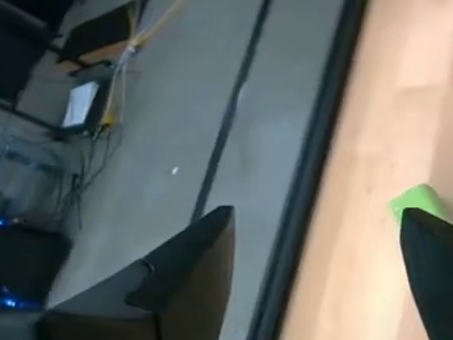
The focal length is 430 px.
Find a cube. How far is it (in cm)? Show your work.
Position in the image: (418, 198)
Opposite edges: (390, 204), (441, 201)
Size in the image = √((441 - 390)² + (204 - 201)²) = 51 px
Physical size ≈ 3.4 cm
Distance from the camera = focal length × physical size / size in the image = 430 × 3.4 / 51 = 28.7 cm
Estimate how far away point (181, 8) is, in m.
2.855
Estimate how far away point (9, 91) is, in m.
3.091
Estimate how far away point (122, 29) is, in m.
3.401
